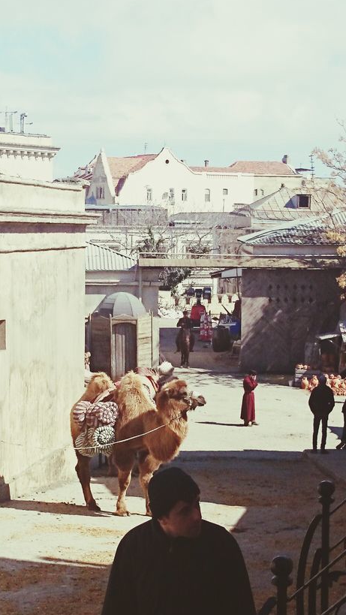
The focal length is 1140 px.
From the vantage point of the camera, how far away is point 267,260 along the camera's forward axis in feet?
128

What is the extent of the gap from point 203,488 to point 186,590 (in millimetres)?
13132

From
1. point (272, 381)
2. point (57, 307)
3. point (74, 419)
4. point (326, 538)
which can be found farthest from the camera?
point (272, 381)

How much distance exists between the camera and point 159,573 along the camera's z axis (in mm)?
4482

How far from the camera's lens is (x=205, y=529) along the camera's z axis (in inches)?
179

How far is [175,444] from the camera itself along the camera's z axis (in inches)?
596

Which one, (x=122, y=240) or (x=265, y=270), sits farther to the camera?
(x=122, y=240)

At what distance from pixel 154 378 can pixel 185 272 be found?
139 feet

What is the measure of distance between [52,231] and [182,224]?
49859 mm

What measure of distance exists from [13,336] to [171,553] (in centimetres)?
1265

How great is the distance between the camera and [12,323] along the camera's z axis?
663 inches

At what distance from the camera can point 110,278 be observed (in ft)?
136

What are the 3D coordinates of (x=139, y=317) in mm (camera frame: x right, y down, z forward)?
(-788, 228, 26580)

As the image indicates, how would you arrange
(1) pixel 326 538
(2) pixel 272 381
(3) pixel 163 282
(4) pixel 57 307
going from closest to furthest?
(1) pixel 326 538
(4) pixel 57 307
(2) pixel 272 381
(3) pixel 163 282

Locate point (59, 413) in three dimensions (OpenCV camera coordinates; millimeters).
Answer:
(-1957, 1825, 19566)

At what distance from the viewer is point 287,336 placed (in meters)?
39.2

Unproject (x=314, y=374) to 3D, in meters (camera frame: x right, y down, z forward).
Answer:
(4.41, 2.09, 35.56)

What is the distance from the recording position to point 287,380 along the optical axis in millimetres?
36879

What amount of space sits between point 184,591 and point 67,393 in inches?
620

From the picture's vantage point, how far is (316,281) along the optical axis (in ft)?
129

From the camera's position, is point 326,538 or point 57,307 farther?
point 57,307

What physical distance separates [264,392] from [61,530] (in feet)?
66.2

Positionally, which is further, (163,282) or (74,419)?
(163,282)
